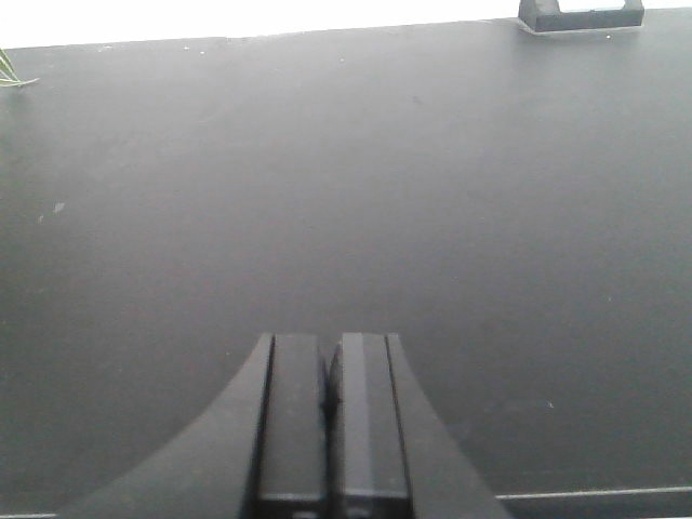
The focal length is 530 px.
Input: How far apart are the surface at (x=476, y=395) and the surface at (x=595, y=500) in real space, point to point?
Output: They're about 63 mm apart.
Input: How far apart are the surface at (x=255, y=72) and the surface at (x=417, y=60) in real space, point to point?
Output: They're about 212 mm apart.
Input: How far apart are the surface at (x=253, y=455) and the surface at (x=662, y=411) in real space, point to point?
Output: They're about 249 mm apart.
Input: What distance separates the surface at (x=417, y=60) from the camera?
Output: Approximately 696 mm.
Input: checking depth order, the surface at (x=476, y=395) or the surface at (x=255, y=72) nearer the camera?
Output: That's the surface at (x=476, y=395).
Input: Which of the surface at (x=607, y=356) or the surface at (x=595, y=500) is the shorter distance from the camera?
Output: Closer: the surface at (x=595, y=500)
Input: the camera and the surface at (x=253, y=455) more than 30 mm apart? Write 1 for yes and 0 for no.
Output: 1
